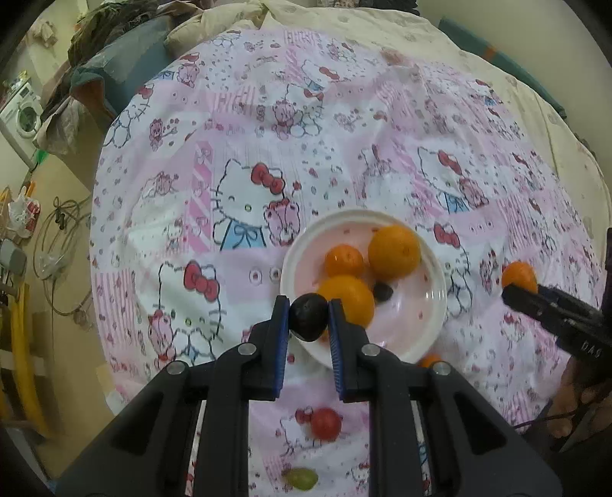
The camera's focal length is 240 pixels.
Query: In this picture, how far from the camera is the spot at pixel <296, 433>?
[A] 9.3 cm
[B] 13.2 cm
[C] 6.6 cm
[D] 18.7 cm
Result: [D]
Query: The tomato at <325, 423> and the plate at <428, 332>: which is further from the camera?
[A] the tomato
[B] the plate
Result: [B]
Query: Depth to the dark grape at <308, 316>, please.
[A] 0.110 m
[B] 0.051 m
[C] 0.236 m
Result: [A]
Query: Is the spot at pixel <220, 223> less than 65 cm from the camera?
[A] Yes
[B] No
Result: [A]
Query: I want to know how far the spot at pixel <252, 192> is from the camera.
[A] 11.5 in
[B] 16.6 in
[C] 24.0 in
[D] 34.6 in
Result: [A]
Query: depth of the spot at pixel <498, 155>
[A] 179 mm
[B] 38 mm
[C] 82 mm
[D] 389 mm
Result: [D]
